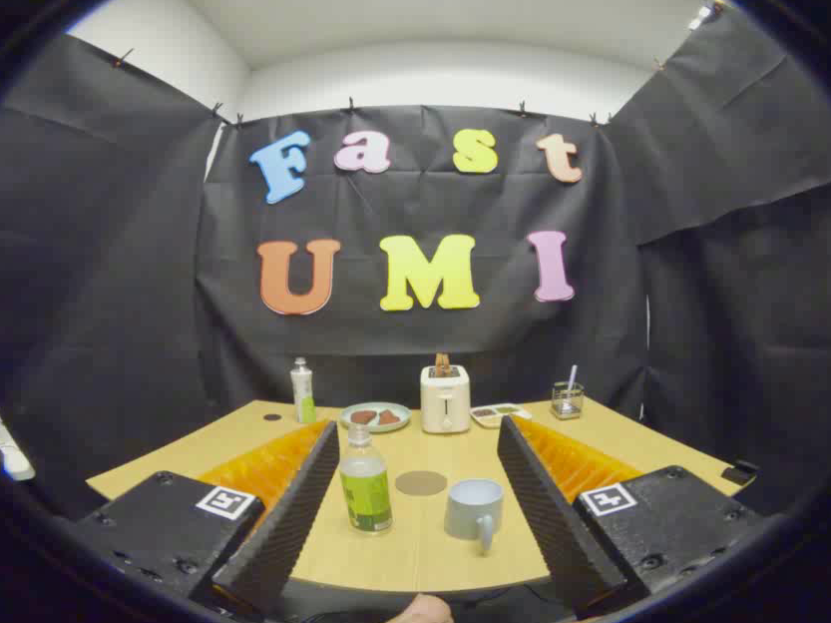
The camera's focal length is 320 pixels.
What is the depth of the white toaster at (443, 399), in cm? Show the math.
Physical size ≈ 12.0 cm
Edges: (421, 400), (469, 398)
Size in the image = √((469 − 421)² + (400 − 398)²) = 48 px
Distance from the camera = focal length × physical size ÷ size in the image = 320 × 12.0 ÷ 48 = 80.0 cm
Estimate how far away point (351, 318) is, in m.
1.100
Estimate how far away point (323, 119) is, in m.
1.201
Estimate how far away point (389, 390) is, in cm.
106.8
